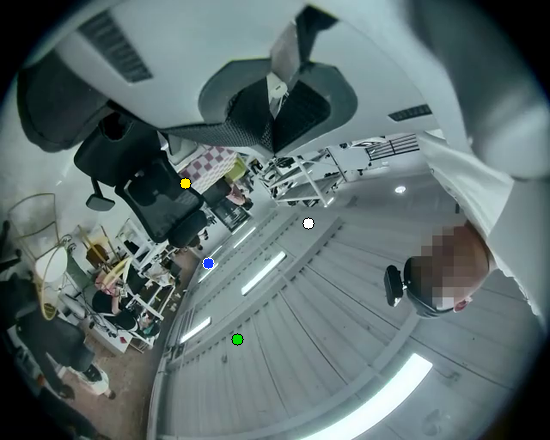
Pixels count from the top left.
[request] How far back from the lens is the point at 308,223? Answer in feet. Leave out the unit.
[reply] 12.0
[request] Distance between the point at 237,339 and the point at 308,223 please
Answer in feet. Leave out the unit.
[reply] 10.6
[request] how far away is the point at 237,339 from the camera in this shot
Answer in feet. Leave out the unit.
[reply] 6.3
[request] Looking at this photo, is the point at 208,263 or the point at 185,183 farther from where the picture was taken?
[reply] point at 208,263
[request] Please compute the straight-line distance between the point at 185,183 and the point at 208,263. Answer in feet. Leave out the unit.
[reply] 17.2
